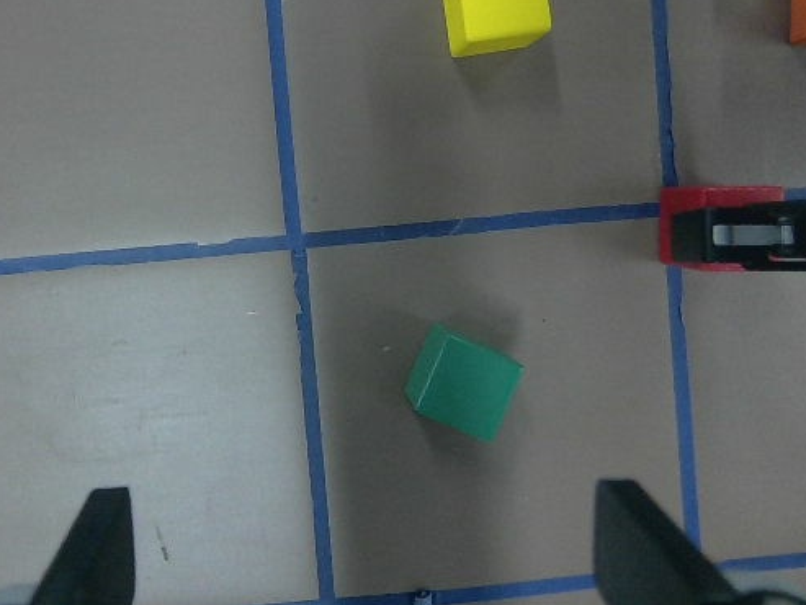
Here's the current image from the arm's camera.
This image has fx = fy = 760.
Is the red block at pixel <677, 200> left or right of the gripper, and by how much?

Probably 22 centimetres to the right.

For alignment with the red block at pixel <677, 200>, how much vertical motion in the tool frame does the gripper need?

4 centimetres up in the wrist view.

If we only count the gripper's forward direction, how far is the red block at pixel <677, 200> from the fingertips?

31 centimetres in the pointing direction.

